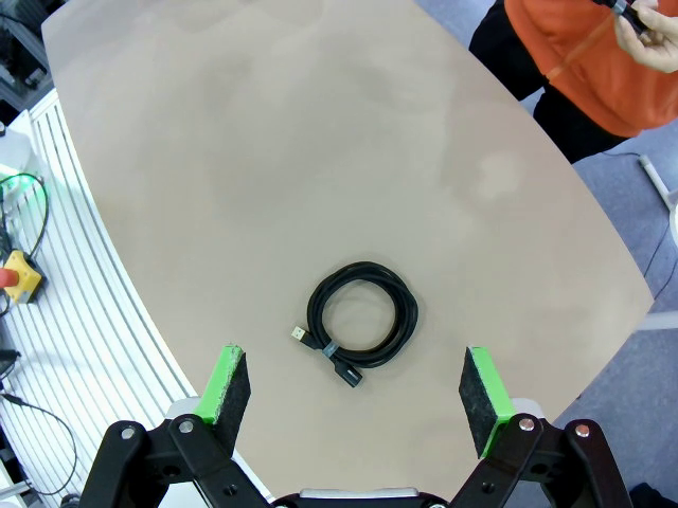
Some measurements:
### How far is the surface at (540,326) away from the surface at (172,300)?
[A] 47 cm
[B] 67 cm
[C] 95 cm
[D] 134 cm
A

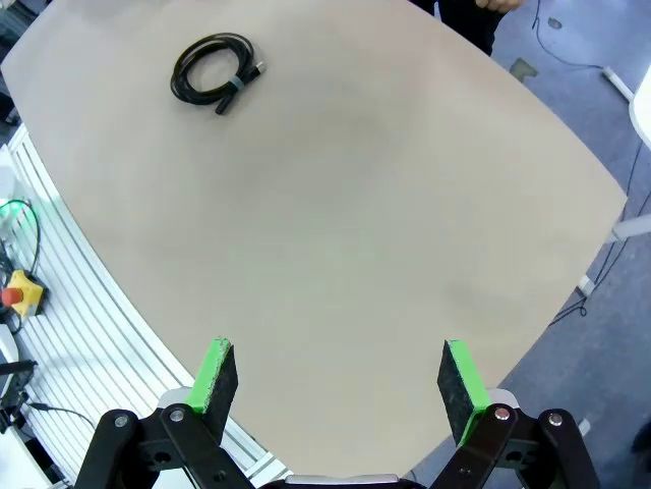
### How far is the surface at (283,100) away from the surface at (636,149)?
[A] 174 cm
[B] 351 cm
A

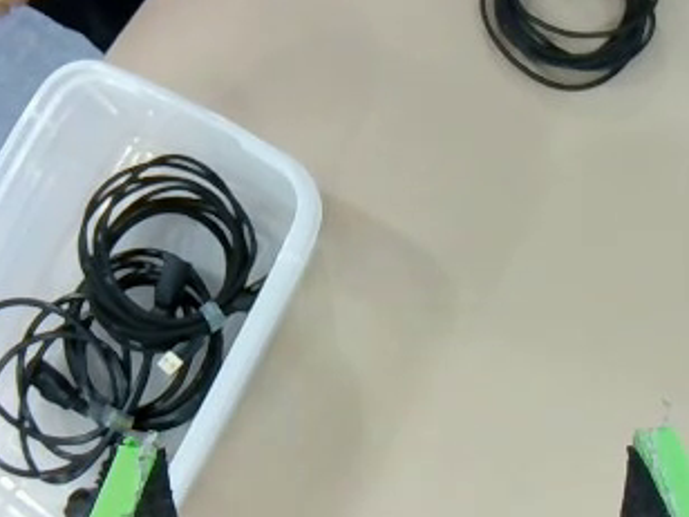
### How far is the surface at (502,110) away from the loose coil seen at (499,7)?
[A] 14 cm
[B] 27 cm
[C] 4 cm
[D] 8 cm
D

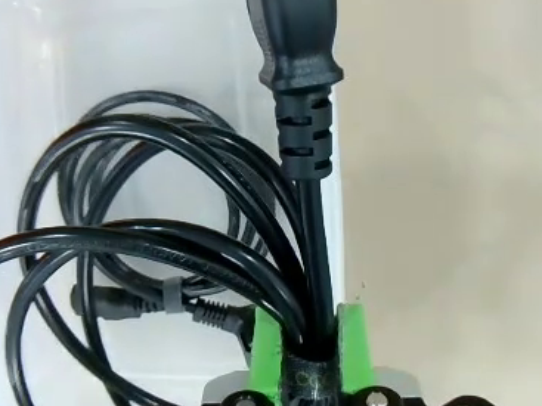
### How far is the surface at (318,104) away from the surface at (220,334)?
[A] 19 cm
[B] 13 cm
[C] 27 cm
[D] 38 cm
C

